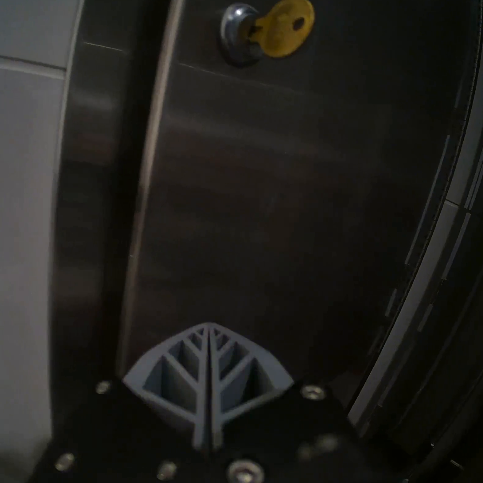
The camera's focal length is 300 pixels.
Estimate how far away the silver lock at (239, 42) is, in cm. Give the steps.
Real size: about 2.8 cm
Edges: (237, 2), (241, 66)
Size in pixels = sqrt((241 - 237)^2 + (66 - 2)^2) = 64 px
Distance = focal length * real size / size in pixels = 300 * 2.8 / 64 = 13.1 cm
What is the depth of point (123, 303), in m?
0.147
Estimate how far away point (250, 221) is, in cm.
17.2
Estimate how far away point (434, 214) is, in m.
0.338
